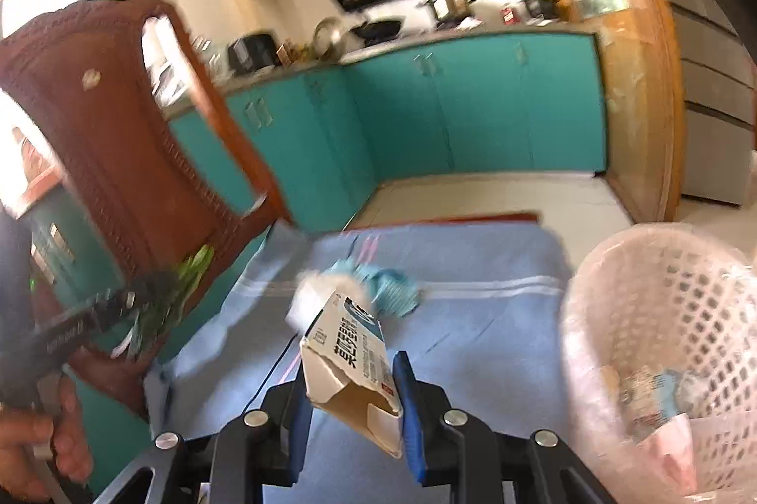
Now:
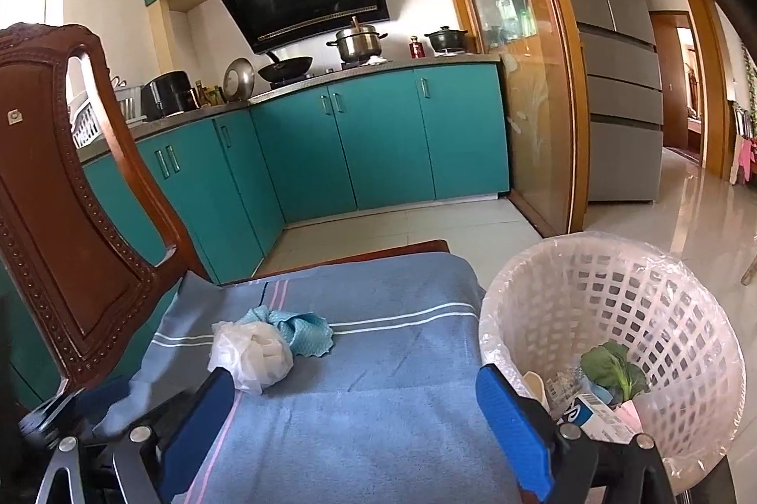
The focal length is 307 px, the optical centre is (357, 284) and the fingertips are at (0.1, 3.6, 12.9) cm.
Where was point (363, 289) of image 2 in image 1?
[452, 253]
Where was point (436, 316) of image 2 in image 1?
[523, 288]
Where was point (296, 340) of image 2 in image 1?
[381, 295]
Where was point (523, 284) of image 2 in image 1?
[613, 270]
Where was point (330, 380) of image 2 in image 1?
[409, 340]
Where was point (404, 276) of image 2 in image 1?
[494, 244]
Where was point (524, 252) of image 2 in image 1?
[618, 235]
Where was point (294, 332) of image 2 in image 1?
[379, 288]
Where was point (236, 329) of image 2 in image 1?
[321, 279]
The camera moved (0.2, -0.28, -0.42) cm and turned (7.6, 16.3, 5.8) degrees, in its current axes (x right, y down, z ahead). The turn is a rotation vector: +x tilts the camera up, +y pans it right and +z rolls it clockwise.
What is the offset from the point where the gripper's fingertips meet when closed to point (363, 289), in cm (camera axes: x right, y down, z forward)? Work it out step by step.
Match in image 1: (452, 253)
Lens distortion: small
Corrected for the turn = (452, 253) rotated by (-7.6, -16.3, -5.8) degrees = (360, 290)
Disparity in x = 360 − 363 = -3 px, too small to triangulate
Estimated depth ≈ 36.4 cm
Right of the camera = (x − centre x) × depth / focal length = (363 − 357) × 36.4 / 307 = 0.7 cm
Down from the camera = (y − centre y) × depth / focal length = (289 − 284) × 36.4 / 307 = 0.6 cm
From the fingertips = (right, down, depth) − fingertips = (0.7, 0.6, 36.4) − (0.1, 3.6, 12.9) = (0.6, -3.0, 23.5) cm
Between the fingers? no
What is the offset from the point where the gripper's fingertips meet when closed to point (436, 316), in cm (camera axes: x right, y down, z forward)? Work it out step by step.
Match in image 1: (523, 288)
Lens distortion: too large to triangulate
Estimated depth ≈ 29.9 cm
Right of the camera ≈ 7.9 cm
Down from the camera ≈ 3.2 cm
From the fingertips = (right, down, depth) − fingertips = (7.9, 3.2, 29.9) − (0.1, 3.6, 12.9) = (7.8, -0.4, 17.0) cm
Between the fingers? no
